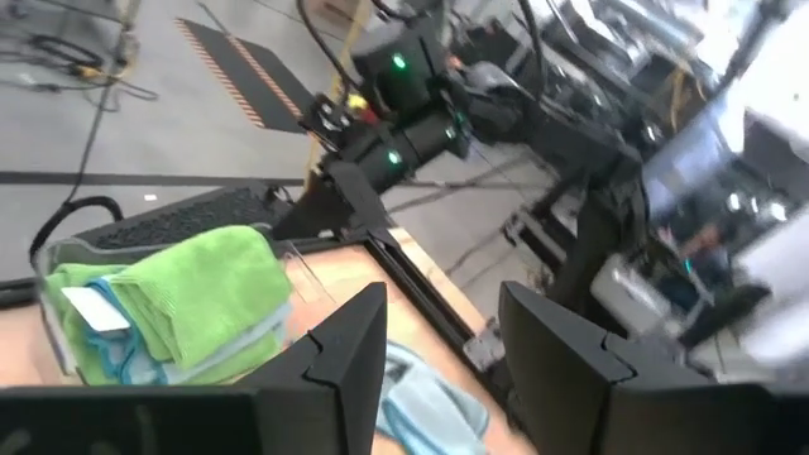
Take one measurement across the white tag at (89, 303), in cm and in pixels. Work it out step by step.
Real size ≈ 5.2 cm
Edges: (73, 287), (116, 331)
Apparent size = √((116 - 73)² + (331 - 287)²) = 62 px
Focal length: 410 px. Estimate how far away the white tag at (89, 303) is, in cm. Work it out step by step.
Distance from the camera = focal length · real size / apparent size = 410 · 5.2 / 62 = 34.4 cm
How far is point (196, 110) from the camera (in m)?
2.376
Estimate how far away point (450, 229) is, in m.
3.334
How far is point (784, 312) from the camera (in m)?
3.705
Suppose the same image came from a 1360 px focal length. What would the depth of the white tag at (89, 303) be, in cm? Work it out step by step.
Distance from the camera = focal length · real size / apparent size = 1360 · 5.2 / 62 = 114.1 cm
